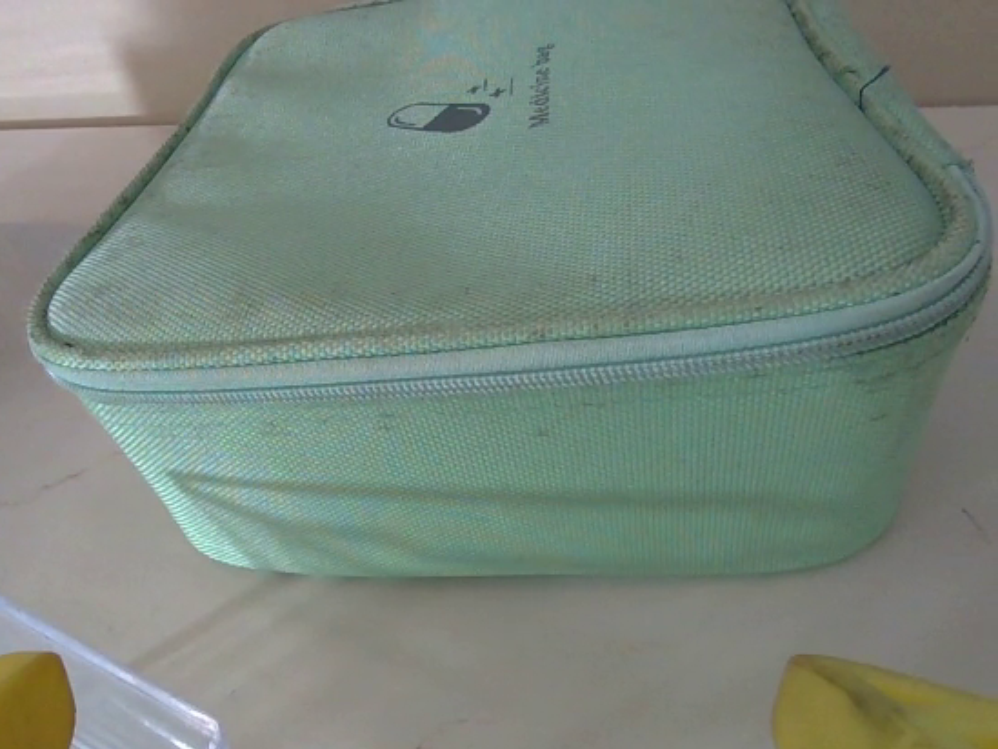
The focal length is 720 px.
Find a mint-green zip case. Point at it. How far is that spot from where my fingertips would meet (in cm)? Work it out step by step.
Where the fingertips would meet: pixel (423, 691), depth ≈ 9.4 cm
Mint-green zip case: pixel (506, 311), depth ≈ 14.7 cm
Forward = object depth - fingertip depth = 14.7 - 9.4 = 5.3 cm
Right of the fingertips ≈ 1.8 cm
Down from the fingertips ≈ -5.9 cm
Straight-line distance = √(forward² + right² + down²) = √(5.3² + 1.8² + (-5.9)²) = 8.1 cm
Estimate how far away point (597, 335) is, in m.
0.138
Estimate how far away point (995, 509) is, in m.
0.187
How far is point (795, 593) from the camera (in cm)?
18.1
